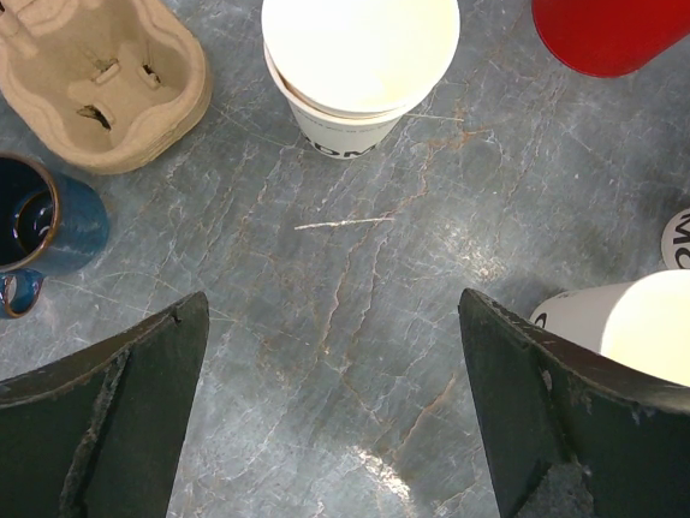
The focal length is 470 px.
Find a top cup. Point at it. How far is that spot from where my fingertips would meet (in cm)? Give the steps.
Where the fingertips would meet: pixel (333, 302), depth ≈ 14.9 cm
Top cup: pixel (362, 25), depth ≈ 21.9 cm
Forward = object depth - fingertip depth = 21.9 - 14.9 = 7.0 cm
Right of the fingertips ≈ 1.3 cm
Down from the fingertips ≈ -12.0 cm
Total distance = √(forward² + right² + down²) = √(7.0² + 1.3² + (-12.0)²) = 14.0 cm
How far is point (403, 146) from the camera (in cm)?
33.8
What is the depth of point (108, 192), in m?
0.325
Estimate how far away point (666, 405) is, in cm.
6.3
